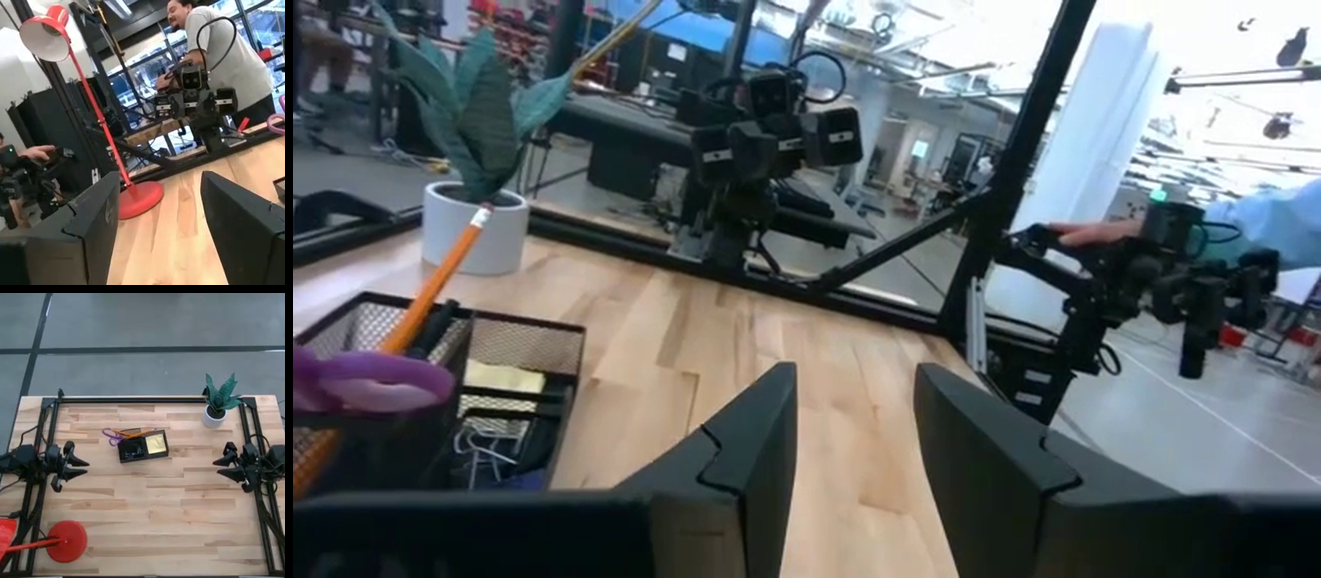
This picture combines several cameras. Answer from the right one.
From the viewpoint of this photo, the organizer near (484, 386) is 367 mm away.
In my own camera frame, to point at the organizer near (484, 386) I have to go down.
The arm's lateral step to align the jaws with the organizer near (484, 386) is 243 mm left.
